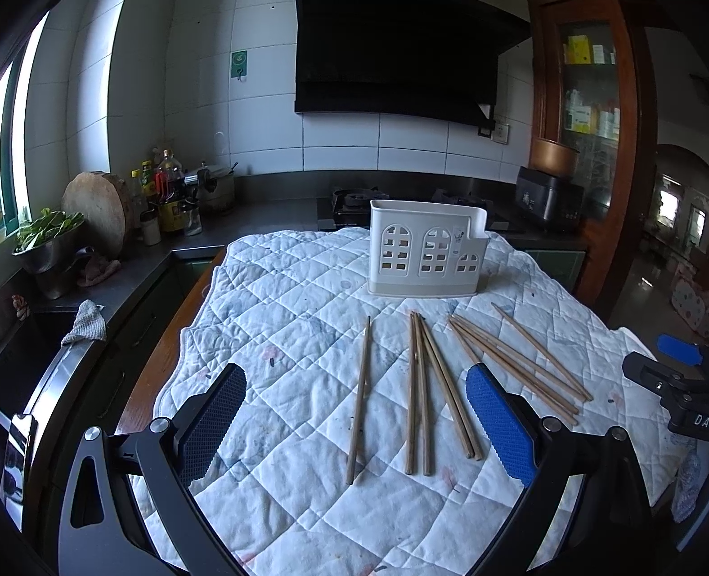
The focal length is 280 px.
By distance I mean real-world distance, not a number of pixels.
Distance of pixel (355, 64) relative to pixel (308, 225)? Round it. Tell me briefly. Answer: Just about 69 centimetres.
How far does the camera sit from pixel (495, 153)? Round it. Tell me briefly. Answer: Its depth is about 115 centimetres.
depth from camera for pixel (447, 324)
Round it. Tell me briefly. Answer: Depth: 38 centimetres.
